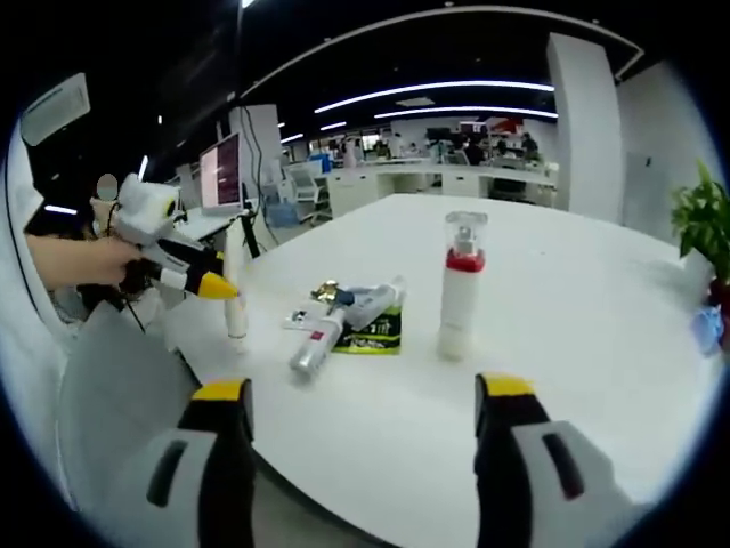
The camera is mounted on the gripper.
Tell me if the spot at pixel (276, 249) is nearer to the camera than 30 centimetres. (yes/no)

no

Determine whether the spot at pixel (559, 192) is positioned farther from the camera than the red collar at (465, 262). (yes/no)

yes

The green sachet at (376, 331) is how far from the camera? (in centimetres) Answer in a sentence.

From the viewpoint of this photo, the green sachet at (376, 331) is 32.1 centimetres away.

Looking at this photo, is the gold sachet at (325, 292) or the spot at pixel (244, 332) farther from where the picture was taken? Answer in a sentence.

Ranking the gold sachet at (325, 292) and the spot at pixel (244, 332) by depth, the farther comes out as the gold sachet at (325, 292).

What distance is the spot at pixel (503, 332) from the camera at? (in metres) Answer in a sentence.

The spot at pixel (503, 332) has a depth from the camera of 0.278 metres.

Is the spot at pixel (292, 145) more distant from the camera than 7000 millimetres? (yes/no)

no

